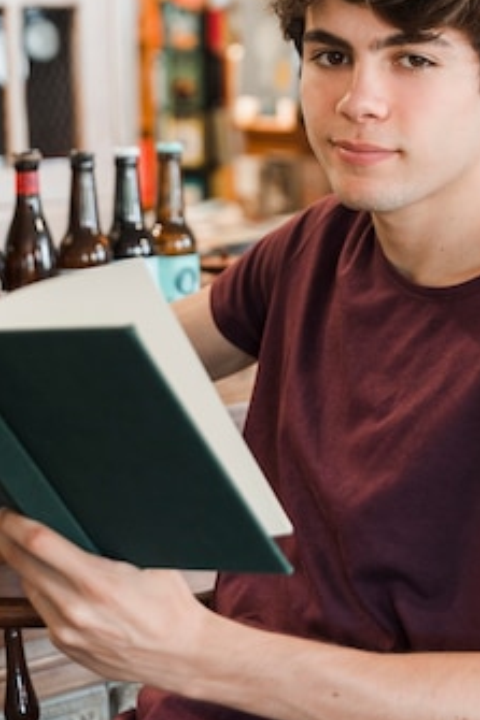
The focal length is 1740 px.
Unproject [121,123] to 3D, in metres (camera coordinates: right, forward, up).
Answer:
(-0.30, 4.44, 0.61)

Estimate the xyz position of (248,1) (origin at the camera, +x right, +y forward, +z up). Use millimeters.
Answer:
(33, 6562, 1364)

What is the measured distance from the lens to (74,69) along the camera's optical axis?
4.37m

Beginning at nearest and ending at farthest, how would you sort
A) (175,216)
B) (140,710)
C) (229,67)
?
(140,710), (175,216), (229,67)

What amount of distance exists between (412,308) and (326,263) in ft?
0.58

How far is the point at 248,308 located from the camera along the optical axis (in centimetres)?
182

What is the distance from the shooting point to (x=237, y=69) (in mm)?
6451

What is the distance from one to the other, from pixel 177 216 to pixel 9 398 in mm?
1248

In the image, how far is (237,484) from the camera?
3.59 feet

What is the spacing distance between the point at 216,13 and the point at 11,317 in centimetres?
699

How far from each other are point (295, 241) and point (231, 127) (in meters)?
6.28

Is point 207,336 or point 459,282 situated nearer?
point 459,282

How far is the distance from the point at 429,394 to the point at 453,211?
168 mm

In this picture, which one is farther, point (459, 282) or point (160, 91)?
point (160, 91)

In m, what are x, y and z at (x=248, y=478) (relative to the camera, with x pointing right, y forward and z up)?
(0.01, 1.10, -0.08)

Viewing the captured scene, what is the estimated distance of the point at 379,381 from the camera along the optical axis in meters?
1.53

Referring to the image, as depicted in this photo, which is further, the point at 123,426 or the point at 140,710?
the point at 140,710

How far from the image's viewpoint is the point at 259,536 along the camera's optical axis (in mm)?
1112

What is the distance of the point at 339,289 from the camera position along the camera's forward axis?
164cm

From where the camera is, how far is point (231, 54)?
709 centimetres

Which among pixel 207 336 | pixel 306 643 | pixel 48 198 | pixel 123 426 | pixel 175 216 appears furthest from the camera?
pixel 48 198

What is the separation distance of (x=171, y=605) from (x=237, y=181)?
4.86m

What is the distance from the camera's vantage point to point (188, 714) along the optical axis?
1.50m
